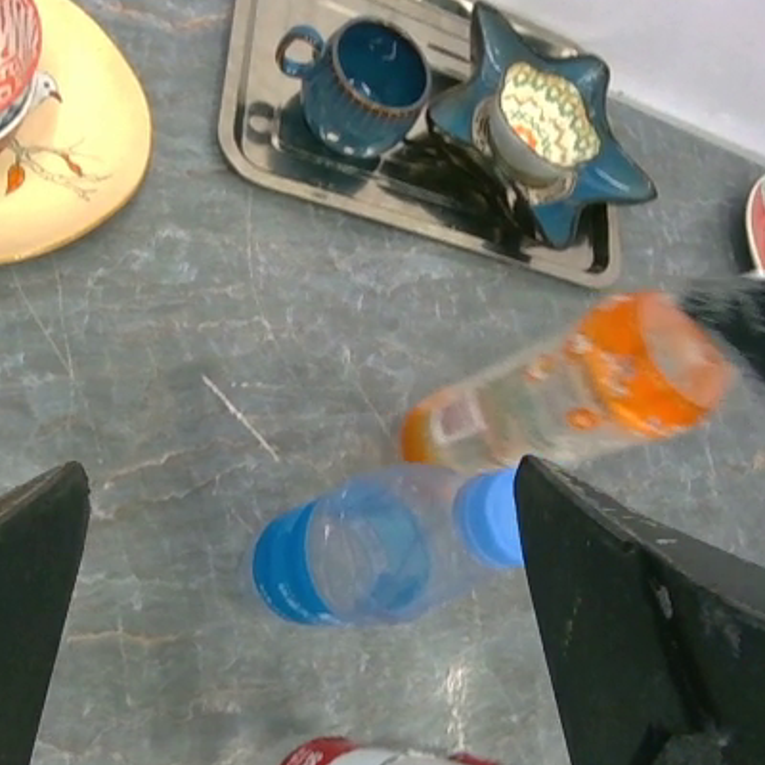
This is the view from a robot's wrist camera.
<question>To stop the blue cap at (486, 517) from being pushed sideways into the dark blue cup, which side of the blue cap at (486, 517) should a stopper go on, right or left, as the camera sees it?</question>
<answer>left</answer>
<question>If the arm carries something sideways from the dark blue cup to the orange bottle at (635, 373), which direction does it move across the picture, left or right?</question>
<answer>right</answer>
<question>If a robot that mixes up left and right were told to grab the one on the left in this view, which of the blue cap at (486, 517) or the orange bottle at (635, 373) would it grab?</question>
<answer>the orange bottle</answer>
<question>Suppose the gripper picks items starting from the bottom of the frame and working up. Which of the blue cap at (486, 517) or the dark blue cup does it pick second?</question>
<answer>the dark blue cup</answer>
